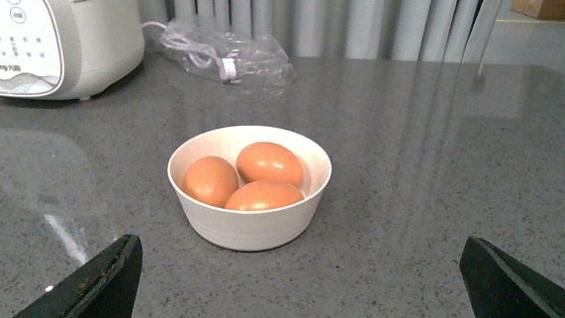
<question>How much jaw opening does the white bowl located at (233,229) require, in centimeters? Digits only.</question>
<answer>10.8</answer>
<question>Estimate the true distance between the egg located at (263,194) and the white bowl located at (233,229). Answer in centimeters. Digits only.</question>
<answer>3.0</answer>
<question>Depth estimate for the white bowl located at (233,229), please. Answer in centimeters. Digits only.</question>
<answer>25.3</answer>
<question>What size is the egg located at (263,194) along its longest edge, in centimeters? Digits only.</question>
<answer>5.0</answer>
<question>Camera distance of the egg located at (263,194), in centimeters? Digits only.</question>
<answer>26.1</answer>
